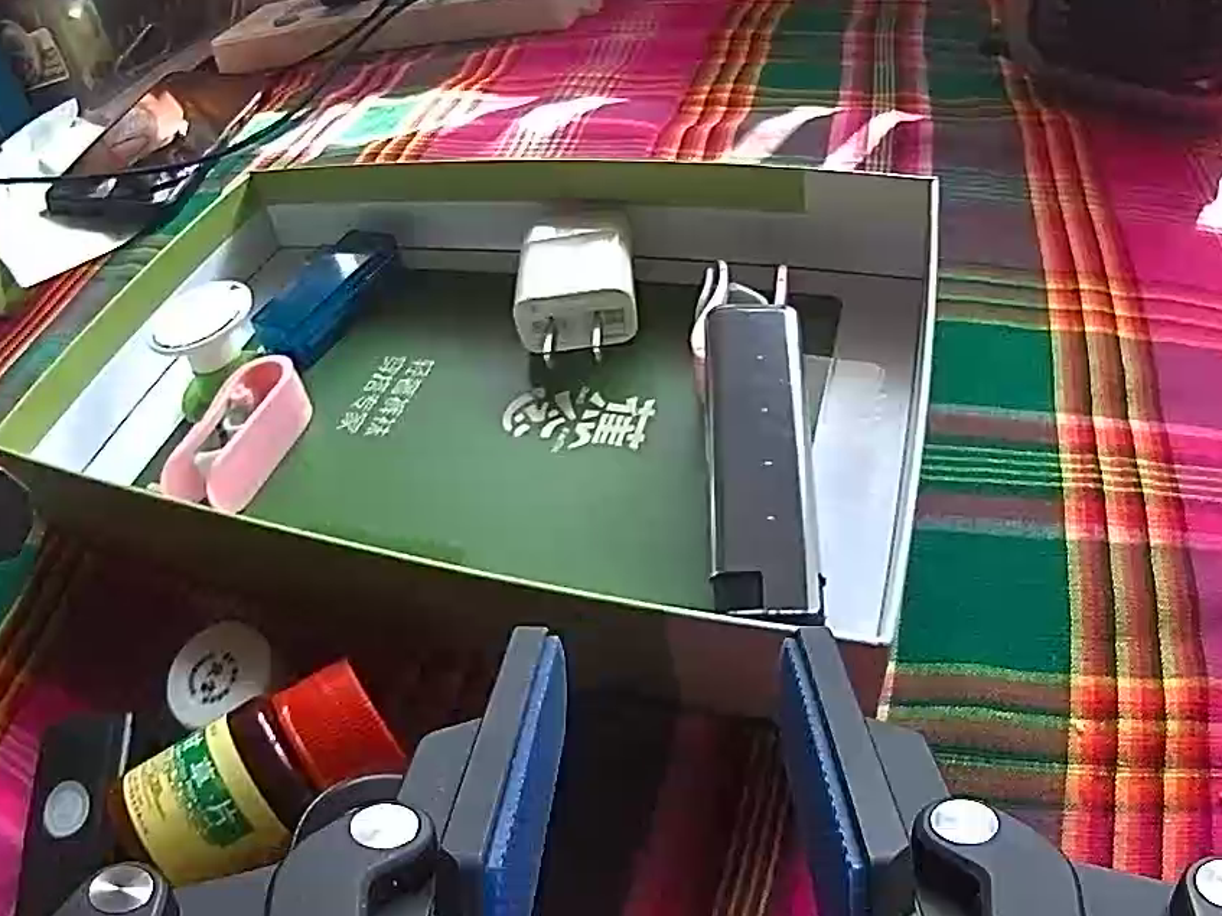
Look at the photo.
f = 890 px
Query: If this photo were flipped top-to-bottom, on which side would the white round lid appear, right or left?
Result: left
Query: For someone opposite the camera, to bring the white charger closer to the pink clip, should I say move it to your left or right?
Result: right
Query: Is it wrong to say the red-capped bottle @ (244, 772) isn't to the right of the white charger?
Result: no
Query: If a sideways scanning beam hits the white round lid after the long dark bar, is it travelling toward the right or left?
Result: left
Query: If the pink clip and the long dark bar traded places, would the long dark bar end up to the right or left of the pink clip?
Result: left
